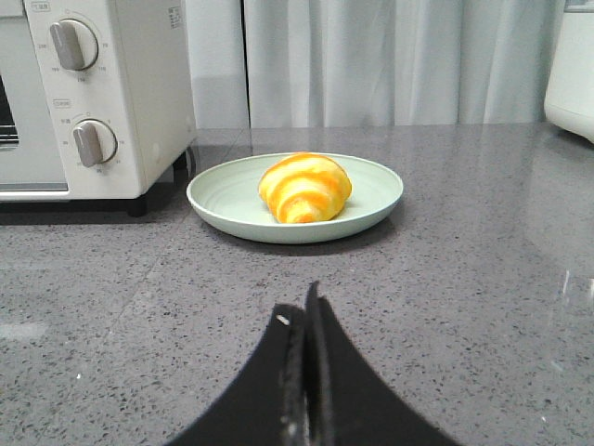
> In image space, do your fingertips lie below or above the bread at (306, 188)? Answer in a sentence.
The fingertips appear below the bread at (306, 188) in the image.
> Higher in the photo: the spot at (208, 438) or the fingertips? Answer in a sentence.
The fingertips are higher in the photo.
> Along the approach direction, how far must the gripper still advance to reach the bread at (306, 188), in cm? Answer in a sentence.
The along-axis distance from the fingertips to the bread at (306, 188) works out to 26.3 cm.
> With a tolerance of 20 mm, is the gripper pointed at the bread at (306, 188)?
no
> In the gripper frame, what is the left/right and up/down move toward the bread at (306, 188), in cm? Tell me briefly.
It's 0.5 cm right and 4.3 cm down.
